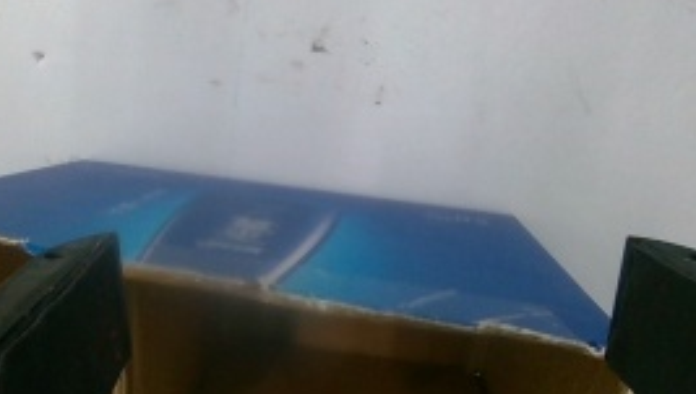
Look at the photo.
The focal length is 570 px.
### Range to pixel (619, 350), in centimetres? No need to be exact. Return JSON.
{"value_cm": 10}

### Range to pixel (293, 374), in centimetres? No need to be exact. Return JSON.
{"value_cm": 30}

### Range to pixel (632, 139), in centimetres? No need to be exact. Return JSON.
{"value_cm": 30}

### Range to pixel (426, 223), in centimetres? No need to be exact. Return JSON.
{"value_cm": 27}

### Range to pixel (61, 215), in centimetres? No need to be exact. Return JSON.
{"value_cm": 19}

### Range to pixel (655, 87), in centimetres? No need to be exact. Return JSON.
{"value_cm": 30}

